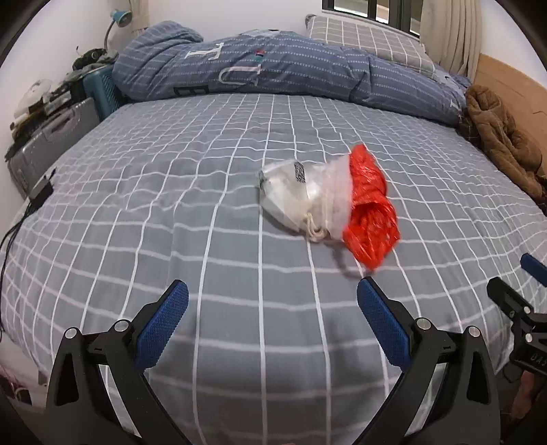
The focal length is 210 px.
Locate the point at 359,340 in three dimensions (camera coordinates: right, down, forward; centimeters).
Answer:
(6.9, 9.1, 13.7)

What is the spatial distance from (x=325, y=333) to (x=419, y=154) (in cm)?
45.7

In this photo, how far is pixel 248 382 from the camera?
0.12 m

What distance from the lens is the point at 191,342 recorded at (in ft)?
0.43

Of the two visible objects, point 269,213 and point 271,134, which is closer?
point 269,213

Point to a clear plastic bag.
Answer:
[301,195]

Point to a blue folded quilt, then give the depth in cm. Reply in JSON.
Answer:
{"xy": [273, 71], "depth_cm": 57.5}

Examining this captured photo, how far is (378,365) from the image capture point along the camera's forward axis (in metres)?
0.12

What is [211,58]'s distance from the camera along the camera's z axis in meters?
0.56

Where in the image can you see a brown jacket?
(502,137)

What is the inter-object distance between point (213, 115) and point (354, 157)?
0.41 meters

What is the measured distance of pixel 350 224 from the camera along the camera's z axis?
19.4 centimetres

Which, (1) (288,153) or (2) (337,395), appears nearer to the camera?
(2) (337,395)

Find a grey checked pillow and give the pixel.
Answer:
(369, 37)

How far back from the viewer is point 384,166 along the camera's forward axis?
0.32m

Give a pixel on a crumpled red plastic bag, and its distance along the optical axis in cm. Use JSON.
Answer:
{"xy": [370, 209], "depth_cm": 20.5}

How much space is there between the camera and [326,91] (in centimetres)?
61.7

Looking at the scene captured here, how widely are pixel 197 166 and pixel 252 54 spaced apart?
56.5 cm

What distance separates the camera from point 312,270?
18.5 cm

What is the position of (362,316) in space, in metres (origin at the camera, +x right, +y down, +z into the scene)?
(0.076, 0.076, 0.152)

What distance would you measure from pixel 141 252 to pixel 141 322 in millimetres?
147

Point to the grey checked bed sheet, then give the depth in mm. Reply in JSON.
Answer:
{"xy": [171, 191], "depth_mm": 256}

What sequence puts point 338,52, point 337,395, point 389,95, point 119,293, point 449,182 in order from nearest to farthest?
1. point 337,395
2. point 119,293
3. point 449,182
4. point 338,52
5. point 389,95
